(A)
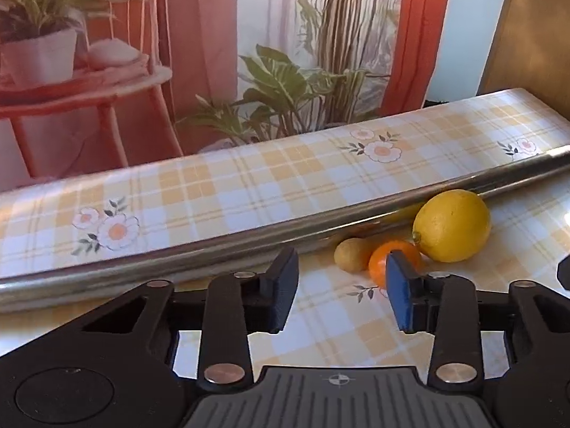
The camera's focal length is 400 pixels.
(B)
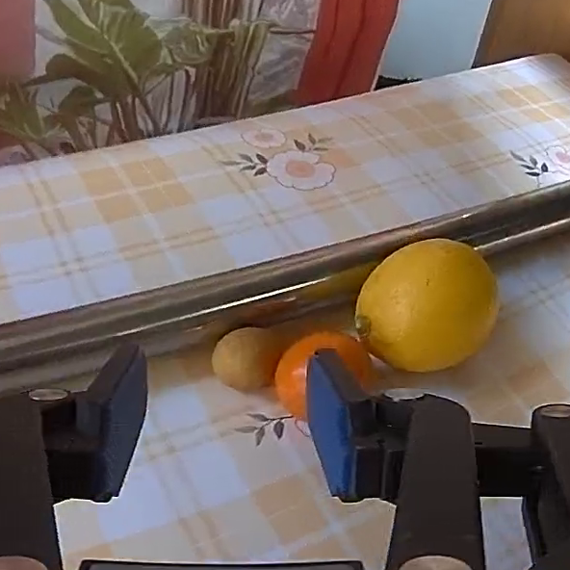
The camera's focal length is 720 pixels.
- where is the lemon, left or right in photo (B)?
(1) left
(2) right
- 2
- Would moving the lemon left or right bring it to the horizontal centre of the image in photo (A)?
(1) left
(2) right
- 1
